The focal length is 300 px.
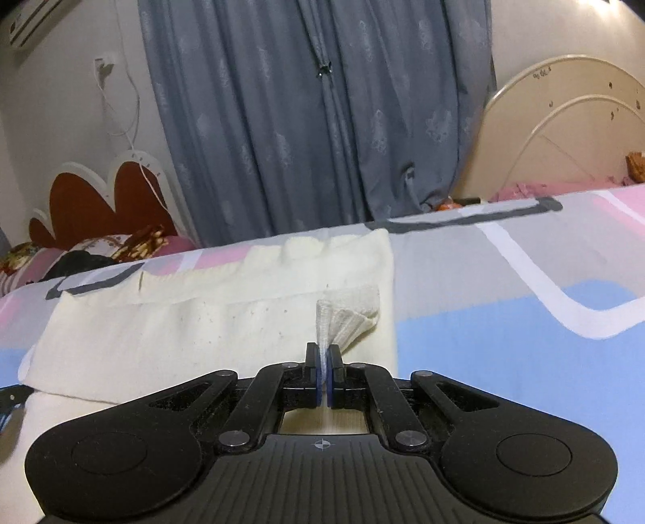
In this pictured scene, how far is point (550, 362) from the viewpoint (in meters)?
0.133

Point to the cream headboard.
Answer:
[564,129]

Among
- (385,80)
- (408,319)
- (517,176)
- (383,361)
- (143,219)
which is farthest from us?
(143,219)

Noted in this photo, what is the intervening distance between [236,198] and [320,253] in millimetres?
947

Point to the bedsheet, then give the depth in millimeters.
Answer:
(524, 343), 149 millimeters

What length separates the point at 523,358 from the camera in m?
0.141

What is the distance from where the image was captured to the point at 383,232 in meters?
0.270

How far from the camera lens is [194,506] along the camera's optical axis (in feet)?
0.117

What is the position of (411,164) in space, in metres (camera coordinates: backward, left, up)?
(-0.958, -0.307, 0.399)

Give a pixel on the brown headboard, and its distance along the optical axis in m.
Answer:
(101,202), 1.163 m

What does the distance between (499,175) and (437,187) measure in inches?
12.66

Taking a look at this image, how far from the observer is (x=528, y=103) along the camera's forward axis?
809mm

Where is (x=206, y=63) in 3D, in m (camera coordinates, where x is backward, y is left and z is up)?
(-0.826, 0.432, 0.792)

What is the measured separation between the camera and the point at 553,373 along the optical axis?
0.419ft

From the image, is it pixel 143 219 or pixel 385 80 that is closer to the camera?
pixel 385 80

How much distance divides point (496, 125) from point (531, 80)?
279mm

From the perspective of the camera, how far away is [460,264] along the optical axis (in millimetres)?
221

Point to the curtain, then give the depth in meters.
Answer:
(302, 121), 0.988 meters

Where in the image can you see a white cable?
[133, 127]

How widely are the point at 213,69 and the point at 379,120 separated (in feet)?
2.096

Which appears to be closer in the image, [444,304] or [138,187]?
[444,304]

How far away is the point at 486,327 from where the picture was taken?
6.57 inches
